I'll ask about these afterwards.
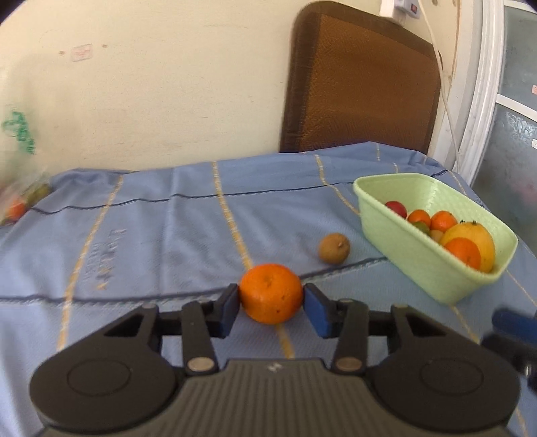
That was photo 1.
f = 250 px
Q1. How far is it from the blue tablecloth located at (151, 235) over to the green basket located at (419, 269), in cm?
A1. 25 centimeters.

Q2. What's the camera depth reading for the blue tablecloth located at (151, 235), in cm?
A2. 22 centimeters.

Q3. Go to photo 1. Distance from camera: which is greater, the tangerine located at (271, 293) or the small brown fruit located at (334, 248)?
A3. The small brown fruit.

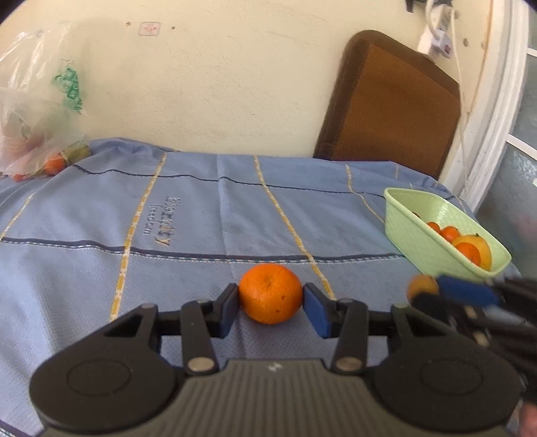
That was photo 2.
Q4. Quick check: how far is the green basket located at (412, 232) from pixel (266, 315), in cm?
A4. 19 centimeters.

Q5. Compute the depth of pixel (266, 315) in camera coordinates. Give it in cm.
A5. 13 centimeters.

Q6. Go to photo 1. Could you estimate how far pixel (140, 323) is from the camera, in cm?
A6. 8 centimeters.

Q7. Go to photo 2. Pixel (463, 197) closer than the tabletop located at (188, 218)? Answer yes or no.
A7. No.

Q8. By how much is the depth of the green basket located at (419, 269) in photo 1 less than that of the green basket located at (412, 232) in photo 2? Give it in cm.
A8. 5 centimeters.

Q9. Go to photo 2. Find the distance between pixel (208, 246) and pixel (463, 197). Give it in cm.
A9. 66 centimeters.

